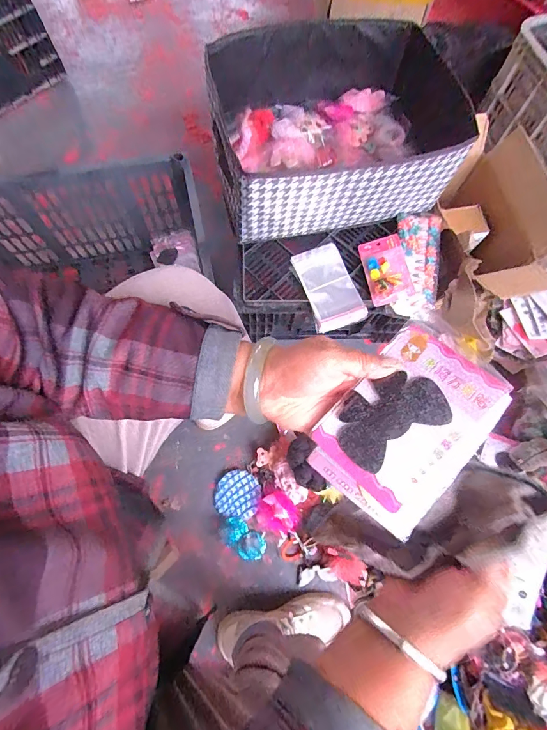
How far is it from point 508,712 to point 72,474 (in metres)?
0.815

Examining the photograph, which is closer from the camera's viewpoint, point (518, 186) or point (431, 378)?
point (431, 378)

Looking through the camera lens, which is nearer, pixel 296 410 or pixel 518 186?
pixel 296 410

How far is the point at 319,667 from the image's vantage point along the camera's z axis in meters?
0.260

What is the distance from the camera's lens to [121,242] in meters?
0.851

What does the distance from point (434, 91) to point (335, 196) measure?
387 millimetres

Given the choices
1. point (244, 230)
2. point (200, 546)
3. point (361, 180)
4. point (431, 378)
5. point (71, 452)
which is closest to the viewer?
point (71, 452)

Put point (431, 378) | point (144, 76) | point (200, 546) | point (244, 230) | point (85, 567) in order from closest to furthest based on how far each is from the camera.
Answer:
point (85, 567) < point (431, 378) < point (244, 230) < point (200, 546) < point (144, 76)

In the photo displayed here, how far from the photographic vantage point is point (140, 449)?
0.397 metres

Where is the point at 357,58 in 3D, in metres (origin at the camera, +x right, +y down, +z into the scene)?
(0.165, -0.602, 0.701)

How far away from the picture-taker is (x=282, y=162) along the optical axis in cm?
67.1

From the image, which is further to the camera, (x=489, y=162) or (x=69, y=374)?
(x=489, y=162)

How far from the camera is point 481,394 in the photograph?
26.1 centimetres

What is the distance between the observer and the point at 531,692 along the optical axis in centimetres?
60.6

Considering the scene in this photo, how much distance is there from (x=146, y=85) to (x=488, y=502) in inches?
54.46

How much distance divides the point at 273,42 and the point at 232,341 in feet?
2.203

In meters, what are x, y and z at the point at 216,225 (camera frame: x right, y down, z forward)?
(-0.146, -0.359, 0.922)

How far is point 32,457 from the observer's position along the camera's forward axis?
8.70 inches

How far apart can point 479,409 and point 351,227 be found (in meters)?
0.581

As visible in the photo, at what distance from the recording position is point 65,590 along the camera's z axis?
0.201m

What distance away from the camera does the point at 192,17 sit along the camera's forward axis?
47.62 inches

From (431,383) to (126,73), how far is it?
4.635 ft

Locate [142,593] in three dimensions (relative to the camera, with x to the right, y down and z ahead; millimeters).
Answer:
(-90, 157, 245)
